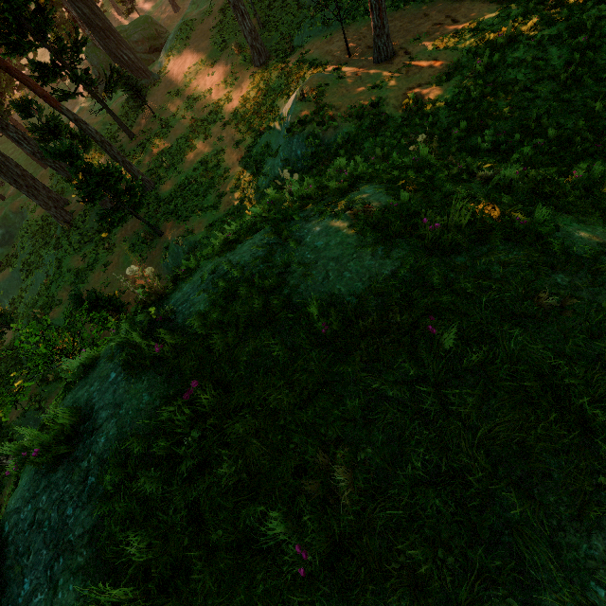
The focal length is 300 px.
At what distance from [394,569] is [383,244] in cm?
309

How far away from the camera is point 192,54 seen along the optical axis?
2547 cm

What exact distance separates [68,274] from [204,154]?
454 inches

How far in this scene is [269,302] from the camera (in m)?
3.66

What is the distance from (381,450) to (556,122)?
9.50 metres

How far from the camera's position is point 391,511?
6.74 feet

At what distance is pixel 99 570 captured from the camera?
2.59 metres

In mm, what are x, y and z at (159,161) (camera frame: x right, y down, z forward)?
(-10157, -10023, 21453)

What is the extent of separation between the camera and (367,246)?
12.7 feet

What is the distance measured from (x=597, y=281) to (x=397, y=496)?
281 centimetres

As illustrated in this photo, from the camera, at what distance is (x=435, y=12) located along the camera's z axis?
13.4m

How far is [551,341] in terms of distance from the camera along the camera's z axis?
2.56m

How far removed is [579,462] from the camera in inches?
79.0

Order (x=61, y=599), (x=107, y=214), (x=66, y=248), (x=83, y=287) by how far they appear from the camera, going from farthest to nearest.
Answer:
(x=66, y=248), (x=83, y=287), (x=107, y=214), (x=61, y=599)

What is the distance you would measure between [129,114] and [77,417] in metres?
33.0

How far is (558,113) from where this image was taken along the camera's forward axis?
7551mm

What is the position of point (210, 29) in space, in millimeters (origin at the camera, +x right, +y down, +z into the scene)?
(-7865, -23272, 25812)

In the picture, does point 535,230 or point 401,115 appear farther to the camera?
point 401,115

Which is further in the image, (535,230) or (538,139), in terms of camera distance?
(538,139)

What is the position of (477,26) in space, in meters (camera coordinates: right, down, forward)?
(6.40, -10.11, 11.09)

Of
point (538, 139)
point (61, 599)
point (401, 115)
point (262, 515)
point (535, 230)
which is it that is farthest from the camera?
point (401, 115)

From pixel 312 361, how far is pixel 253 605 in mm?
1793

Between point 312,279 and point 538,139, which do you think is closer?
point 312,279
